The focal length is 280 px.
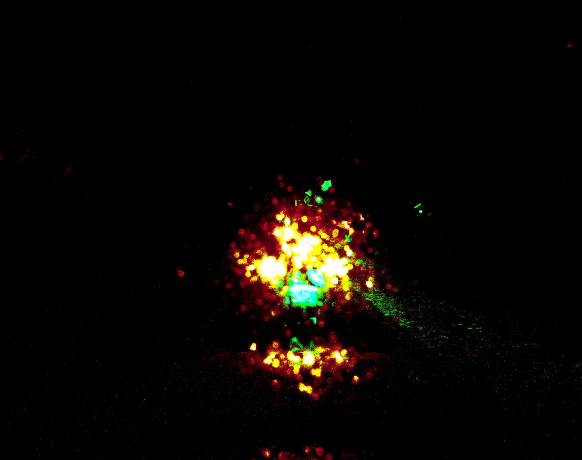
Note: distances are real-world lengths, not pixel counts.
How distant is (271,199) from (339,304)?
47.4 m

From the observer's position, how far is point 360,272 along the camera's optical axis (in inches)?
476

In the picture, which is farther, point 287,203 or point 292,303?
point 287,203

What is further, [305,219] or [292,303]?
[305,219]

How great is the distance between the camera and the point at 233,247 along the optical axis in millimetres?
51893

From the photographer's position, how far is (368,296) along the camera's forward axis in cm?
698

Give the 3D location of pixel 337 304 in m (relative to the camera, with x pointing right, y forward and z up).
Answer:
(0.97, 5.71, -1.51)

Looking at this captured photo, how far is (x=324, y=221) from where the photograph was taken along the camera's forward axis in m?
50.0

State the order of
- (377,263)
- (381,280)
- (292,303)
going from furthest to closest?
(377,263)
(381,280)
(292,303)

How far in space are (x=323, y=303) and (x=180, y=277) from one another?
908 cm

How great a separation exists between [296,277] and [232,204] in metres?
67.8

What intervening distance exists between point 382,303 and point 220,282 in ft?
23.3

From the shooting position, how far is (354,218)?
27455 mm

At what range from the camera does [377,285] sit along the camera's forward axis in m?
8.61

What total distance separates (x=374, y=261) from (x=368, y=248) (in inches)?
124

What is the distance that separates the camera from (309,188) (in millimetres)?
53060

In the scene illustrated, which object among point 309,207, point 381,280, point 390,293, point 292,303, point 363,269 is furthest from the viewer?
point 309,207

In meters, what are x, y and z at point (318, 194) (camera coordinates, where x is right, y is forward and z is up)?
(4.91, 50.24, 6.24)

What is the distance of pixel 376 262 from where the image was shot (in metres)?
12.8

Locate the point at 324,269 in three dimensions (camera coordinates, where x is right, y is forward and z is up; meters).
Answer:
(0.71, 5.84, -0.82)

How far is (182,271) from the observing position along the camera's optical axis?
1510 centimetres

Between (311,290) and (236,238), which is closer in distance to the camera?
(311,290)

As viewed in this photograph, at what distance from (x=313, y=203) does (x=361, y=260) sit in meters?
35.1
